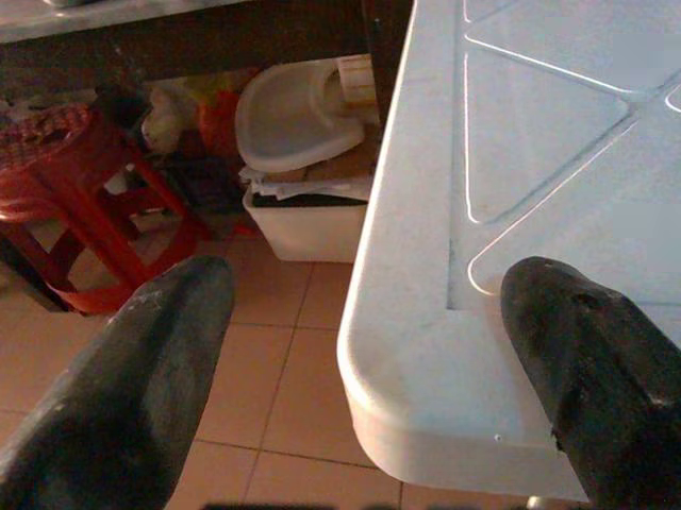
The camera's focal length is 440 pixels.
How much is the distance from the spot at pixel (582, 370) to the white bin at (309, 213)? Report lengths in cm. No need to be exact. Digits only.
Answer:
83
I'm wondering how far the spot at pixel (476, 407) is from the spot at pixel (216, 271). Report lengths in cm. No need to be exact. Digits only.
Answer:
6
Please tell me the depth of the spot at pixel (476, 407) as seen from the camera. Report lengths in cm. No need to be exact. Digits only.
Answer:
9
